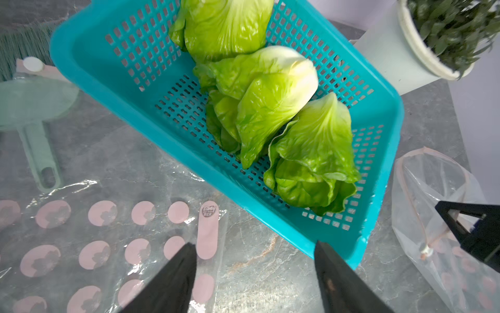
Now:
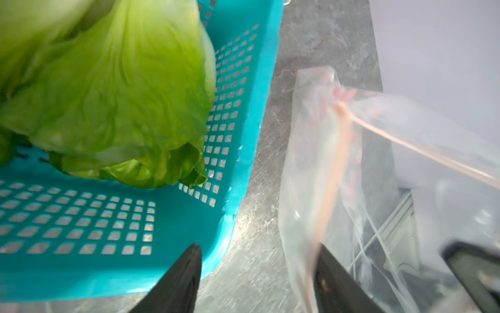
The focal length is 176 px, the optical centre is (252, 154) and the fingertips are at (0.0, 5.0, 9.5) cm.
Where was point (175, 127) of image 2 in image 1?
[351, 172]
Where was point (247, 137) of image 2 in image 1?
[379, 190]
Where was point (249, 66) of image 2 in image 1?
[376, 148]
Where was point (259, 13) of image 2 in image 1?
[384, 118]
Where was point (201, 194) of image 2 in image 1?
[331, 221]
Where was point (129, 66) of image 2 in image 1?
[332, 137]
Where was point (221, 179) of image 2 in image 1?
[354, 213]
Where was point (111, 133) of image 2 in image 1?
[332, 166]
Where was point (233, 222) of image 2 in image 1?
[365, 244]
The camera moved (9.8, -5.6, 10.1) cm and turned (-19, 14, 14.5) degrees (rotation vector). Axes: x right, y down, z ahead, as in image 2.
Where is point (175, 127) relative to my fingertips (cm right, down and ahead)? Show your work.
Same point in image 1: (351, 172)
Lens distortion: small
Corrected for the turn = (351, 172) rotated by (19, -14, -14.5) degrees = (297, 95)
Shift in x = 297 - 175 = 122 px
Pixels from centre = 297 - 252 = 45 px
Depth = (focal length * move right - pixels from centre * move ahead) / shift = (176 * 9.8 - 45 * 10.1) / 122 = (1724.8 - 454.5) / 122 = 1270.3 / 122 = 10.4 cm
Right of the camera = (x - centre x) * depth / focal length = (175 - 252) * 10.4 / 176 = -4.6 cm
Down from the camera = (y - centre y) * depth / focal length = (127 - 154) * 10.4 / 176 = -1.6 cm
Offset = (right, down, depth) - fingertips = (-4.6, -1.6, 10.4) - (0.0, 5.0, 9.5) = (-4.6, -6.6, 0.9) cm
Between the fingers? no
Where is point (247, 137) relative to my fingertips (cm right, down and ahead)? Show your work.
Same point in image 1: (379, 190)
Lens distortion: small
Corrected for the turn = (379, 190) rotated by (19, -14, -14.5) degrees = (321, 106)
Shift in x = 321 - 247 = 74 px
Pixels from centre = 321 - 252 = 69 px
Depth = (focal length * move right - pixels from centre * move ahead) / shift = (176 * 9.8 - 69 * 10.1) / 74 = (1724.8 - 696.9) / 74 = 1027.9 / 74 = 13.9 cm
Right of the camera ~ -0.3 cm
Down from the camera ~ -1.2 cm
Offset = (right, down, depth) - fingertips = (-0.3, -1.2, 13.9) - (0.0, 5.0, 9.5) = (-0.3, -6.2, 4.4) cm
Between the fingers? no
